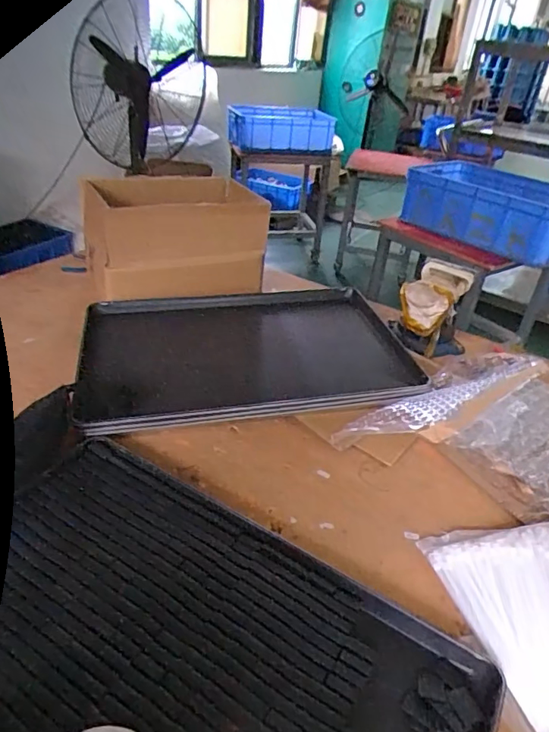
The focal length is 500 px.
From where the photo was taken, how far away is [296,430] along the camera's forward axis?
2.701 ft

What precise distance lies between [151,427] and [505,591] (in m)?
0.525

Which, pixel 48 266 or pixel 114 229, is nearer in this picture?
pixel 114 229

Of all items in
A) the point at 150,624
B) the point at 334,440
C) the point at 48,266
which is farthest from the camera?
the point at 48,266

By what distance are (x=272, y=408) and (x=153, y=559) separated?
300mm

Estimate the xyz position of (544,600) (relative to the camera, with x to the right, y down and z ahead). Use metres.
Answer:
(0.314, 0.272, 0.581)

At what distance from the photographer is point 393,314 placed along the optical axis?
120.2 centimetres

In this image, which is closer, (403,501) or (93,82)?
(403,501)

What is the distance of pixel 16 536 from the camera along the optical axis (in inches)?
23.02

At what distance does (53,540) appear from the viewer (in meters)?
0.590

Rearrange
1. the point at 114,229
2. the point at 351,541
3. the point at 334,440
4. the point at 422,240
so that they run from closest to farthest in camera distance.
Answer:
the point at 351,541, the point at 334,440, the point at 114,229, the point at 422,240

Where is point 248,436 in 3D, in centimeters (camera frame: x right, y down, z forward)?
(-4.2, 11.3, 80.9)

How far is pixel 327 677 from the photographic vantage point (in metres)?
0.499

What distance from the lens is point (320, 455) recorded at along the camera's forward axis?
2.565 ft

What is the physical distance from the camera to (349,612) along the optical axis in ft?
1.816

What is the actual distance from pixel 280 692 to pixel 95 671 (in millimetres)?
179

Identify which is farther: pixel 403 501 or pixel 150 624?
pixel 403 501

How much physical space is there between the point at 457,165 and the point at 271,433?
1660mm

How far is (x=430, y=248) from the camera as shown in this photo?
5.961 feet

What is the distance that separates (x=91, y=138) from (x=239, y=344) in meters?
1.532

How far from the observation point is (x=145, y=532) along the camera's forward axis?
615 mm

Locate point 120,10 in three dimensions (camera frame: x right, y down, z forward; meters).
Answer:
(-0.575, -1.324, 1.866)

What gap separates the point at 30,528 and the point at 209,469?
245 millimetres
